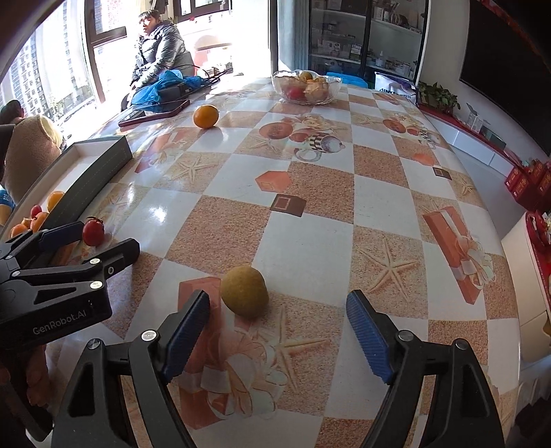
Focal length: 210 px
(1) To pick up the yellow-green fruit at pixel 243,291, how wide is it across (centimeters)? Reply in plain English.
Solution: The physical width of the yellow-green fruit at pixel 243,291 comes out to 2.4 centimeters.
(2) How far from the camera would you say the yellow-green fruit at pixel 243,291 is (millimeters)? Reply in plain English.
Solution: In camera coordinates, the yellow-green fruit at pixel 243,291 has a depth of 101 millimeters.
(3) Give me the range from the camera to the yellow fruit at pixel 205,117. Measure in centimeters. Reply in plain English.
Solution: The camera sees the yellow fruit at pixel 205,117 at a depth of 23.6 centimeters.
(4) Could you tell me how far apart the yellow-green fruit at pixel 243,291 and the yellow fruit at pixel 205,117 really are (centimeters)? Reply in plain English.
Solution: A straight line from the yellow-green fruit at pixel 243,291 to the yellow fruit at pixel 205,117 would be 23.9 centimeters long.
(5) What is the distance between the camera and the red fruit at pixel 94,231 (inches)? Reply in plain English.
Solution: The camera sees the red fruit at pixel 94,231 at a depth of 5.1 inches.
